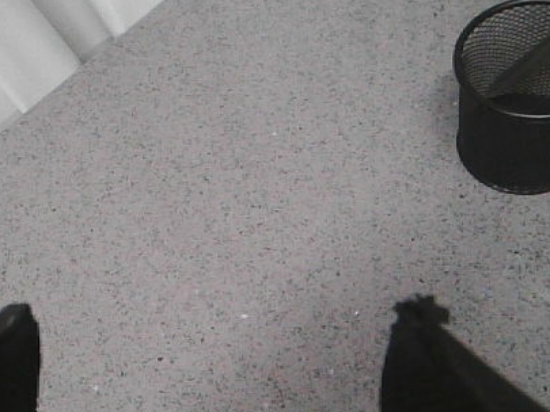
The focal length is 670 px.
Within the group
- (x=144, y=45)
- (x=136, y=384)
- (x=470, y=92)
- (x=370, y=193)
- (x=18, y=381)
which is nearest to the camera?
(x=18, y=381)

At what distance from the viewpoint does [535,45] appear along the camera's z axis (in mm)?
412

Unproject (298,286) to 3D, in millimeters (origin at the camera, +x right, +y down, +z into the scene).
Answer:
(15, 55, 463)

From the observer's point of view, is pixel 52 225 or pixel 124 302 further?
pixel 52 225

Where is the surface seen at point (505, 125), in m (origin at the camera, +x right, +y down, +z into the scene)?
(0.131, -0.047, 0.395)

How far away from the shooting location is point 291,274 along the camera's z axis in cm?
46.7

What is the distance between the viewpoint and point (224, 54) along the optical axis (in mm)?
574

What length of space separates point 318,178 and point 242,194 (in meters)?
0.06

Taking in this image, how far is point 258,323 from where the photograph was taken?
45.6 centimetres

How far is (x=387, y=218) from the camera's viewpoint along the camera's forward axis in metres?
0.47

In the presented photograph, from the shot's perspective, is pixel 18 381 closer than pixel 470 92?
Yes

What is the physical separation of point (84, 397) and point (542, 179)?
33.2cm

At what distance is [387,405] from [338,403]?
319 mm

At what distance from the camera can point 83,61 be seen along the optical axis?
60.9 centimetres

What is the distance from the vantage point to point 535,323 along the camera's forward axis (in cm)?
42.4

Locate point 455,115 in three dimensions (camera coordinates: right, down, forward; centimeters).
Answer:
(13.1, -6.6, 50.0)

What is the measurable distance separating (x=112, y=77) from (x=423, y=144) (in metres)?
0.28

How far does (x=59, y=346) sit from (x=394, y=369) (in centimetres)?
40.8

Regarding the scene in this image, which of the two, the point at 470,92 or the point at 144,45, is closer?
the point at 470,92

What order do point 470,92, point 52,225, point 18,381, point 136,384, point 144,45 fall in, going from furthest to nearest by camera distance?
point 144,45 > point 52,225 > point 136,384 > point 470,92 > point 18,381

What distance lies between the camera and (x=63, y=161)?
0.55 m

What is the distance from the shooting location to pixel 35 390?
0.360 ft

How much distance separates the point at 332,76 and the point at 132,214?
0.636ft
